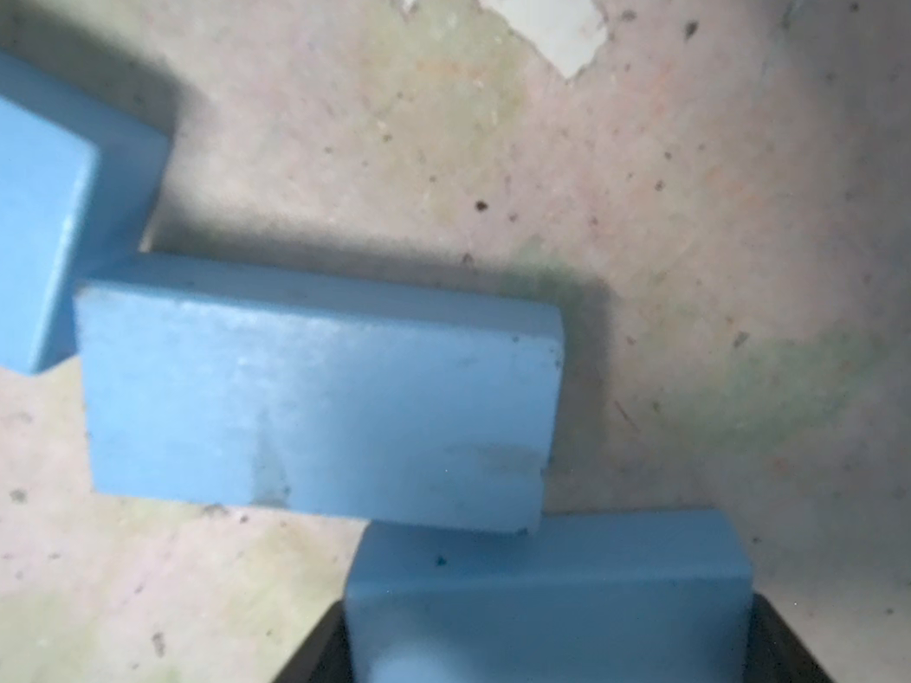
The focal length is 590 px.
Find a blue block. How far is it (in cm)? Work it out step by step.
Position in the image: (549, 603)
Edge pixels: (349, 634), (749, 615)
Size in pixels = sqrt((749 - 349)^2 + (634 - 615)^2) = 400 px
Physical size ≈ 5.8 cm
Depth = focal length * physical size / size in pixels = 590 * 5.8 / 400 = 8.6 cm
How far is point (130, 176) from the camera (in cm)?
7.4
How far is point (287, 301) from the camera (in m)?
0.07
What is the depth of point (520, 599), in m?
0.08
